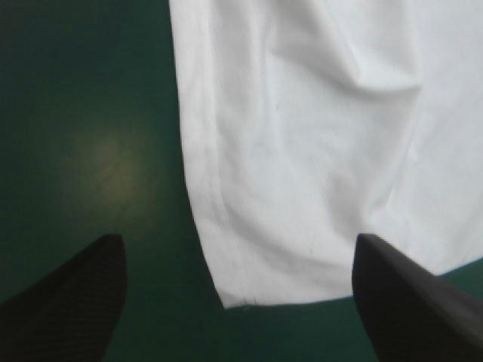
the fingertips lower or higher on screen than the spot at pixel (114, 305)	higher
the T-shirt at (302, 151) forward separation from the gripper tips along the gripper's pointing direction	10.8 cm
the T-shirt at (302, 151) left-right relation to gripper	right
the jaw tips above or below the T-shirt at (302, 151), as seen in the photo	below
